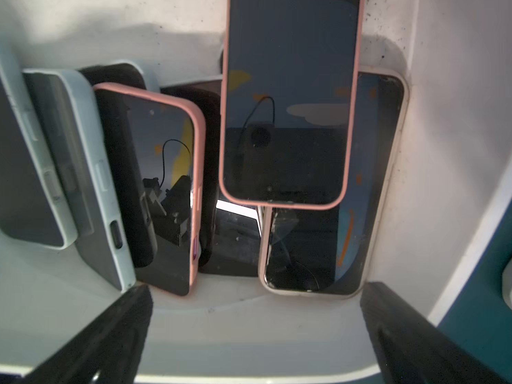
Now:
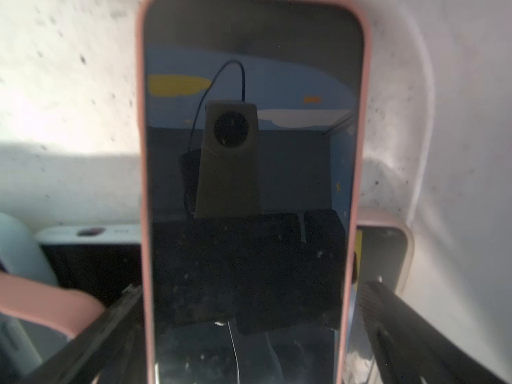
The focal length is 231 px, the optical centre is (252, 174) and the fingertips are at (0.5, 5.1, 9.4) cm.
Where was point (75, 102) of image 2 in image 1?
out of view
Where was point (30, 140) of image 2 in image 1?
[153, 21]
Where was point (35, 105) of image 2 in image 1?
out of view
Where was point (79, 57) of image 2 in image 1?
out of view
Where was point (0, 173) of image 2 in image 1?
[134, 45]
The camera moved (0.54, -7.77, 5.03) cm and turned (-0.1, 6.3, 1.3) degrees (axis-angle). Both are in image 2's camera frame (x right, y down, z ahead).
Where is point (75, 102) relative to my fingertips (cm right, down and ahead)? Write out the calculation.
Same point in image 1: out of view, so can't triangulate
Depth by eye ≈ 8.6 cm
Right of the camera ≈ -6.6 cm
Down from the camera ≈ -2.5 cm
Offset = (right, down, depth) - fingertips = (-6.6, -2.5, 8.6) - (0.5, 5.1, 9.4) = (-7.1, -7.6, -0.8) cm
Is that point where the fingertips would close? no
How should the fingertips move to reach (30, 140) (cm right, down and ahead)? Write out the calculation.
Same point in image 1: (153, 21)
Lens distortion: small, but non-square pixels can throw off triangulation
Depth by eye ≈ 9.0 cm
Right of the camera = (x - centre x) * depth / focal length = (30 - 252) * 9.0 / 231 = -8.6 cm
Down from the camera = (y - centre y) * depth / focal length = (140 - 174) * 9.0 / 231 = -1.3 cm
Offset = (right, down, depth) - fingertips = (-8.6, -1.3, 9.0) - (0.5, 5.1, 9.4) = (-9.1, -6.4, -0.4) cm
Is that point where the fingertips would close? no
